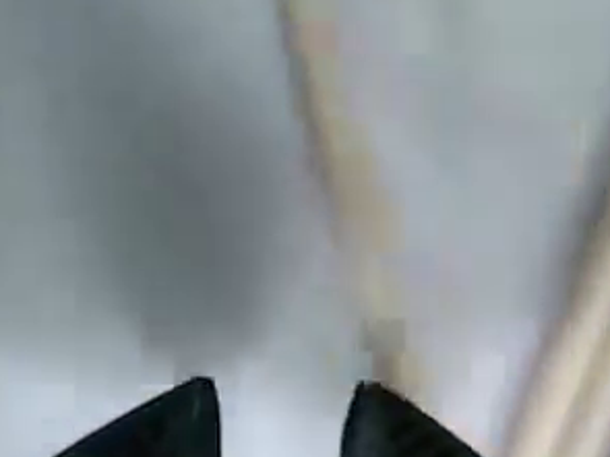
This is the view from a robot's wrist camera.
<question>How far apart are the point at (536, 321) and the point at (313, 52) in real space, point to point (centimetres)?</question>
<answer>5.0 cm</answer>
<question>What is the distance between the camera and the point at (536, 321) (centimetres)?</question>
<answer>13.3 cm</answer>
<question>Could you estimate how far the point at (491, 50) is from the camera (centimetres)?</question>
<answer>12.0 cm</answer>
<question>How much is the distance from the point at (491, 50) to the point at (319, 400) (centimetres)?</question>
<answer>5.5 cm</answer>
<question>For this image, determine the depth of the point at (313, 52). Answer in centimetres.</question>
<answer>11.9 cm</answer>
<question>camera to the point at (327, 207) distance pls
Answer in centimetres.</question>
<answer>12.6 cm</answer>
